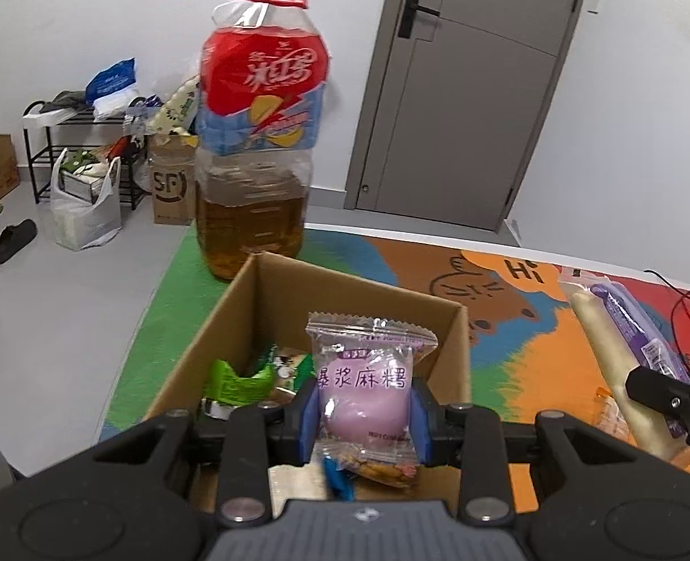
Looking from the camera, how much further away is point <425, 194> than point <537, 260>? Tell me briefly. By about 1.46 metres.
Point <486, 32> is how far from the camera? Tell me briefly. About 1.51 metres.
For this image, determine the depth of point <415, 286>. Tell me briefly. Somewhere near 0.45 metres.
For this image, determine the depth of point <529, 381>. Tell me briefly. Roughly 0.37 metres from the viewpoint.
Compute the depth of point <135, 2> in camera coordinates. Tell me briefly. It's roughly 1.34 metres from the lens.
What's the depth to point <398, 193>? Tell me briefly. Somewhere near 2.01 metres.
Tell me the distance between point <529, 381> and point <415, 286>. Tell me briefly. Around 0.16 metres, point to point.
